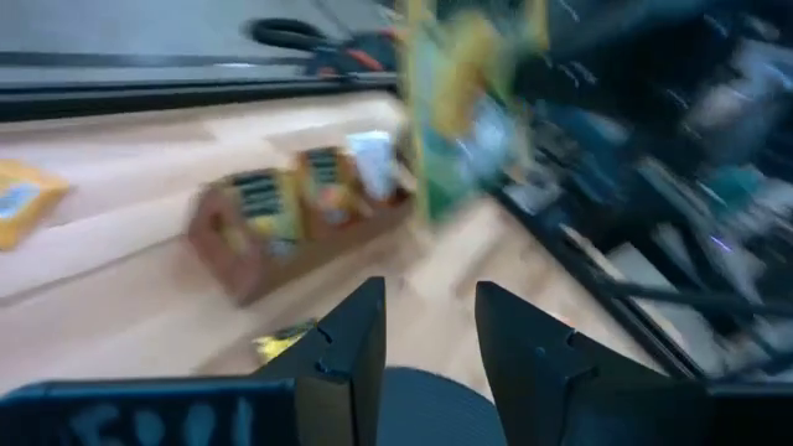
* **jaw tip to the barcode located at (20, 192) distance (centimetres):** 30.2
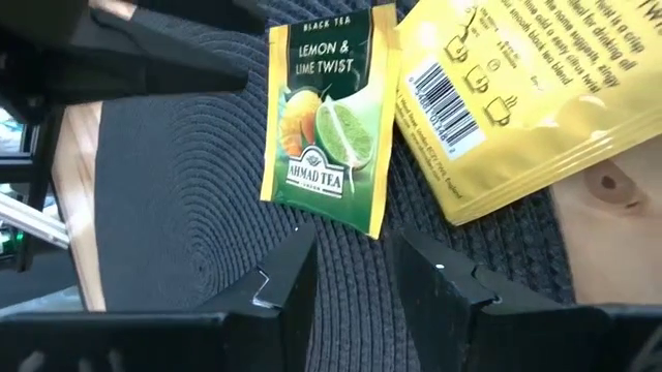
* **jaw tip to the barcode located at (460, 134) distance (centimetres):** 4.4
